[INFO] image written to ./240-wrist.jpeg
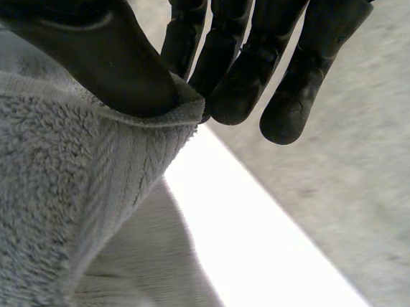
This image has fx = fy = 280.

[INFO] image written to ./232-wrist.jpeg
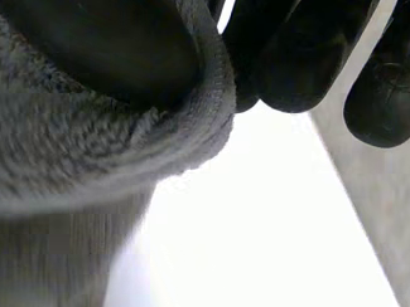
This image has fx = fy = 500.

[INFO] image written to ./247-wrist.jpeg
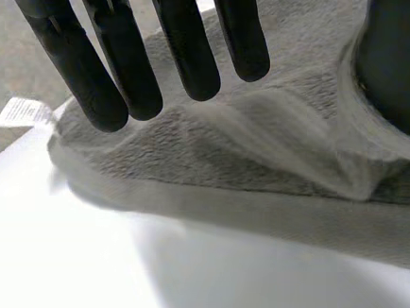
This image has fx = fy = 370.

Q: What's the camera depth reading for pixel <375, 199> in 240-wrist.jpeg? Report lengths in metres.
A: 0.598 metres.
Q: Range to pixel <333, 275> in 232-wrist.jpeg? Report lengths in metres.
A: 0.463 metres.
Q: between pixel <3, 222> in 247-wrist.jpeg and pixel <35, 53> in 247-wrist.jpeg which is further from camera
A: Pixel <35, 53> in 247-wrist.jpeg.
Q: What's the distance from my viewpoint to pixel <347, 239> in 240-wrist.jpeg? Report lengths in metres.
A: 0.626 metres.
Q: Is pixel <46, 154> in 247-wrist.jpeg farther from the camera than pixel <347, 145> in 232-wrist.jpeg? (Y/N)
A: N.
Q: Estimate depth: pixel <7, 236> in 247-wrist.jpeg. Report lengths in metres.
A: 0.394 metres.
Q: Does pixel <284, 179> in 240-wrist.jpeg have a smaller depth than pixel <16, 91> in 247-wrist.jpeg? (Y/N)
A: N.
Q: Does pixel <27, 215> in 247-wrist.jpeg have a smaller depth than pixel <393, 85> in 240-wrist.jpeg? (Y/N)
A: Y.
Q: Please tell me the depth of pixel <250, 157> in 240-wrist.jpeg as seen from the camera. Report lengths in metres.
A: 0.717 metres.
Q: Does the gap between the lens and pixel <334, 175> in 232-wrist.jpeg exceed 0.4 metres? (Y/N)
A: Y.
